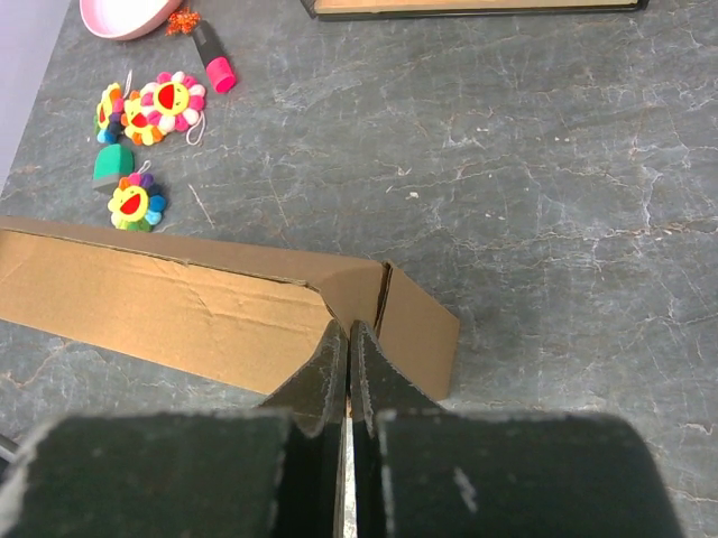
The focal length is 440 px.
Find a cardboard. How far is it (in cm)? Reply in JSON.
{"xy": [238, 314], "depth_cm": 18.7}
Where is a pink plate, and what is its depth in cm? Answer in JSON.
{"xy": [110, 19], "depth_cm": 57.1}
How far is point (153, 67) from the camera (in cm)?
53.9
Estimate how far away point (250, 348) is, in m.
0.18
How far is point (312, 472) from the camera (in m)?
0.05
